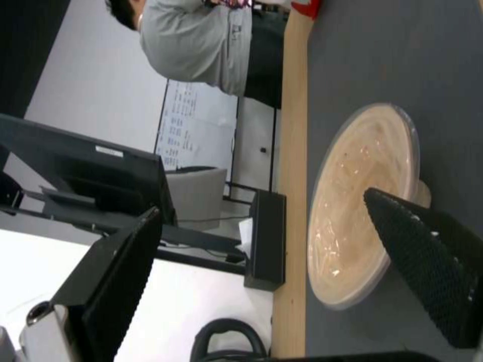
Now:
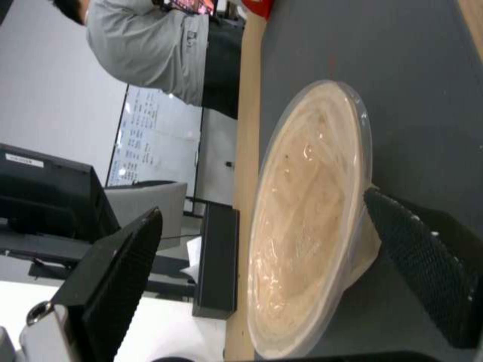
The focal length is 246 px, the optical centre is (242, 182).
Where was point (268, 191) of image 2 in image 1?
[328, 181]
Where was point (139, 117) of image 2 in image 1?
[179, 106]
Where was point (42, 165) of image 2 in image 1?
[121, 155]
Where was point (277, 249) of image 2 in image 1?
[335, 227]
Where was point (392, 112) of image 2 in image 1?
[436, 123]
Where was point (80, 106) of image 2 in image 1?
[127, 97]
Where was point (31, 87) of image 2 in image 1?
[86, 81]
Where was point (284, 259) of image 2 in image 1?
[340, 234]
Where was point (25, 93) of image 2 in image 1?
[82, 87]
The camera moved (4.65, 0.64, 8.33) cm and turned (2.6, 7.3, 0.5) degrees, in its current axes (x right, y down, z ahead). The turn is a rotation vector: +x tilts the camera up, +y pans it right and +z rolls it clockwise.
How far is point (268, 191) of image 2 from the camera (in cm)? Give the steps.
Same point in image 1: (328, 181)
Lens distortion: small
With the camera's turn undone = (328, 181) rotated by (-2.6, -7.3, -0.5) degrees = (294, 191)
Parallax in x = 294 - 268 = 26 px
Pixels from centre = 294 - 242 = 52 px
Depth = (focal length * move right - pixels from centre * move ahead) / parallax = (246 * 4.65 - 52 * 8.33) / 26 = (1143.9 - 433.16) / 26 = 710.74 / 26 = 27.3 cm
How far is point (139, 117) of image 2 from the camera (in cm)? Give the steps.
Same point in image 1: (179, 106)
Lens distortion: small, but non-square pixels can throw off triangulation
Depth by eye ~ 312.9 cm
